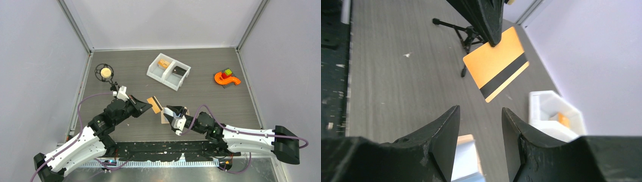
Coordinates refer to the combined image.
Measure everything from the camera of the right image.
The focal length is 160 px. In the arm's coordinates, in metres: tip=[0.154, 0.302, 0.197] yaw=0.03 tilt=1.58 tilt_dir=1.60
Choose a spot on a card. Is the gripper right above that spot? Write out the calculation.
Card: at (497, 64)
Spot straight below the gripper: (418, 161)
Gap right in the picture: about 0.012 m
Gap up in the picture: about 0.053 m
Picture right, in the arm's axes = (cos(yaw), sin(yaw)) = (cos(0.03), sin(0.03)) = (1.000, 0.030)
Picture up, in the arm's axes = (-sin(yaw), cos(yaw)) = (-0.030, 1.000)
Move = gap right * picture right + gap up * picture up = 0.012 * (1.000, 0.030) + 0.053 * (-0.030, 1.000) = (0.010, 0.053) m
Goal = tip + move = (0.154, 0.302) + (0.010, 0.053) = (0.164, 0.355) m
Length of the move = sqrt(0.010^2 + 0.053^2) = 0.054 m
Lined up (within 0.02 m)? 0.054 >= 0.02, so no
